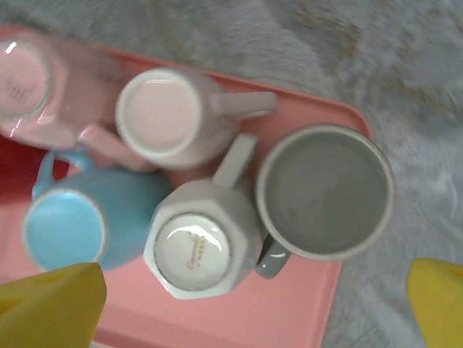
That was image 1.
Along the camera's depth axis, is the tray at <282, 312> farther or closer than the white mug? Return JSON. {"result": "farther"}
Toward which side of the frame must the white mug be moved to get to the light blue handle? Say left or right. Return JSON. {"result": "left"}
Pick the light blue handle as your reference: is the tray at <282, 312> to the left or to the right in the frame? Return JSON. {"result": "right"}
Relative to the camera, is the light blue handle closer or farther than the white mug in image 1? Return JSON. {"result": "farther"}
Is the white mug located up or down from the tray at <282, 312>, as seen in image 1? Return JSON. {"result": "up"}
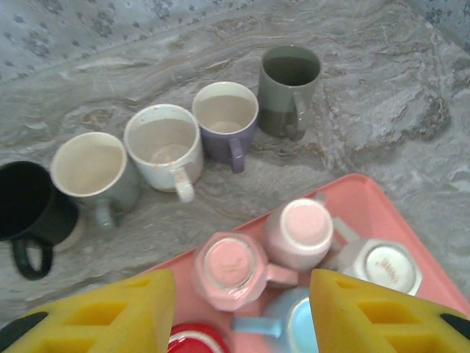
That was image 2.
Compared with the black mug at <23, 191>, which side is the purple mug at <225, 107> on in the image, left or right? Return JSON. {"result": "right"}
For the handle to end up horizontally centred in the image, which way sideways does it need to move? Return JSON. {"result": "right"}
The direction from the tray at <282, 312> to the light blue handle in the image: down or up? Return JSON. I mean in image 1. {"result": "up"}
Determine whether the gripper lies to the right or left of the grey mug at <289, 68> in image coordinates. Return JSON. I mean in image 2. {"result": "left"}
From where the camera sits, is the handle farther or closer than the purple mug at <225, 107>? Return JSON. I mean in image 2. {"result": "closer"}
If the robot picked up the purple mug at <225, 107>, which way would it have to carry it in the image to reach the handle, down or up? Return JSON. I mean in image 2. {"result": "down"}
